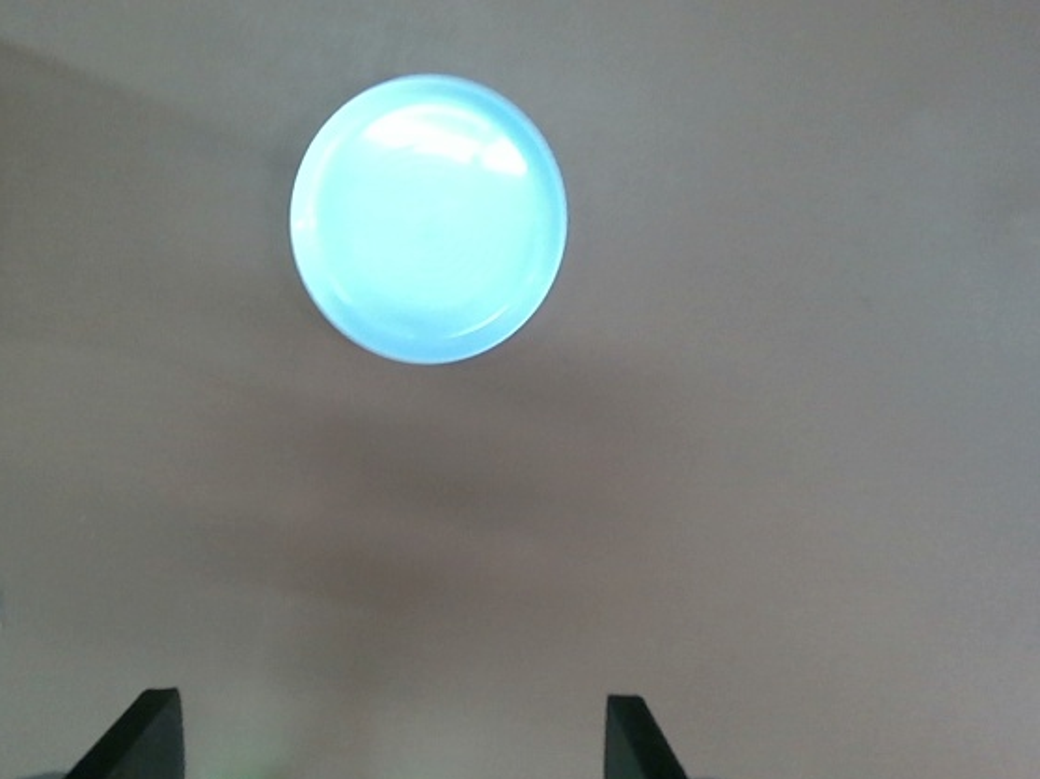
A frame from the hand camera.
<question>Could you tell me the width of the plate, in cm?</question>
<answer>18.6</answer>
